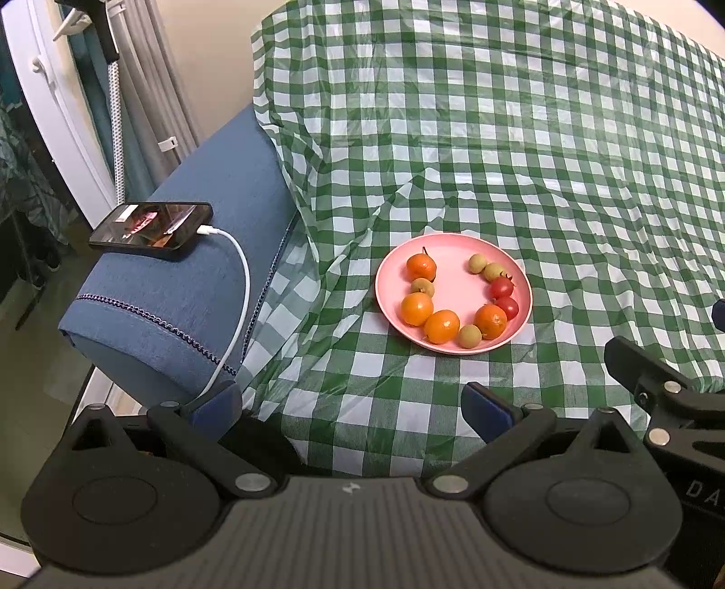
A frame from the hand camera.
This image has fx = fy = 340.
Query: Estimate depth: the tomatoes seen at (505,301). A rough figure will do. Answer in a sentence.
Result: I'd say 37cm.
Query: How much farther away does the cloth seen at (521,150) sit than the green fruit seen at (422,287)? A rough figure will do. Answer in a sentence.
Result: The cloth seen at (521,150) is farther by 17cm.
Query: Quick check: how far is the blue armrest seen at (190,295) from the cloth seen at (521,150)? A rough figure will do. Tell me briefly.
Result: Estimated: 64cm.
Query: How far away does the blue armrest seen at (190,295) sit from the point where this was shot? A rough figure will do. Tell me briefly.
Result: Maybe 28cm.
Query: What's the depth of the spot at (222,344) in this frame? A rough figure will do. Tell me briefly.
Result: 30cm, roughly.
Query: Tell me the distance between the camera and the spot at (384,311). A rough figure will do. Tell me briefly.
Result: Estimated at 38cm.
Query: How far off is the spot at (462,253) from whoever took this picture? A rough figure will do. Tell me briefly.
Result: 45cm.
